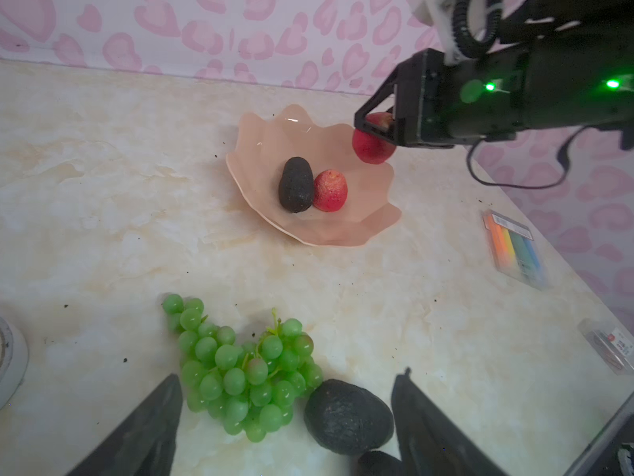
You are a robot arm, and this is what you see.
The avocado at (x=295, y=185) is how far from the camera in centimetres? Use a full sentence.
The depth of the avocado at (x=295, y=185) is 35.4 centimeters.
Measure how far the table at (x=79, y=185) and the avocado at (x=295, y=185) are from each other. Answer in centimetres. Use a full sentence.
The avocado at (x=295, y=185) lies at a distance from the table at (x=79, y=185) of about 26.2 centimeters.
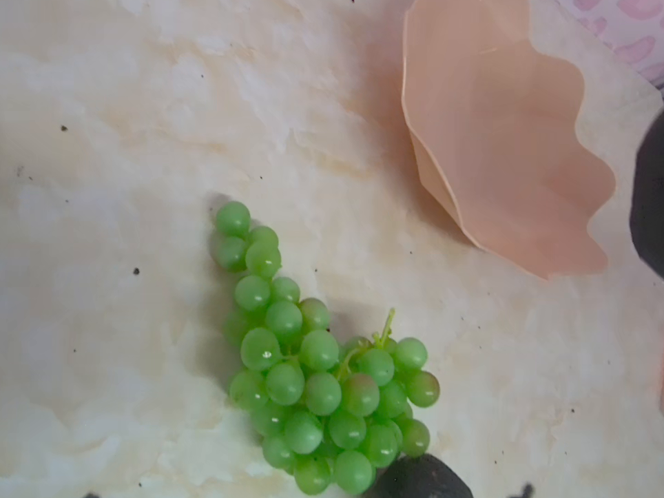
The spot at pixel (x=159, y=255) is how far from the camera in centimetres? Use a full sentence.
The depth of the spot at pixel (x=159, y=255) is 23.6 centimeters.
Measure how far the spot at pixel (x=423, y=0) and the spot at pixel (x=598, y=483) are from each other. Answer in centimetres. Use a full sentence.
The spot at pixel (x=598, y=483) lies at a distance from the spot at pixel (x=423, y=0) of about 40.8 centimeters.
